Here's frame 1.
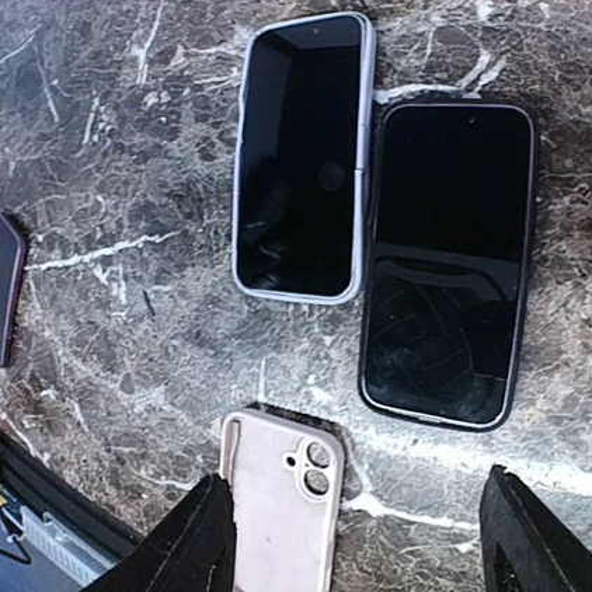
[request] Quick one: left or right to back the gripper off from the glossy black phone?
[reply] right
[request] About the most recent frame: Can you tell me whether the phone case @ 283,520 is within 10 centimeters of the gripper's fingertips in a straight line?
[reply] no
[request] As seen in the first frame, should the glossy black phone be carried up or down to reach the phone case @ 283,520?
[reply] down
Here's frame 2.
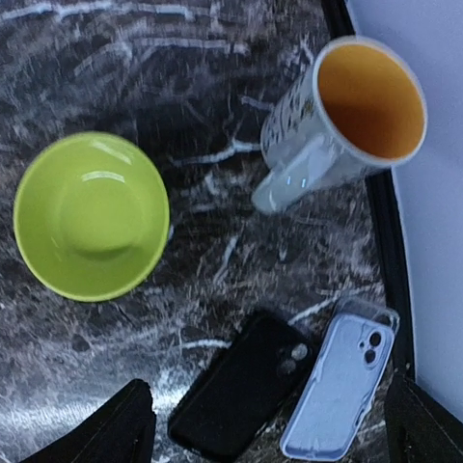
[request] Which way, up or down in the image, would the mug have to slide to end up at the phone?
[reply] down
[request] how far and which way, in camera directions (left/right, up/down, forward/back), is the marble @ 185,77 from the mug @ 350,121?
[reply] 14.8 centimeters left; 4.0 centimeters up; 1.0 centimeters back
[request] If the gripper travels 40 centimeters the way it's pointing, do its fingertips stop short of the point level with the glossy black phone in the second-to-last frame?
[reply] no
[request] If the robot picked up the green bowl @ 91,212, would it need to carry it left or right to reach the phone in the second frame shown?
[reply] right
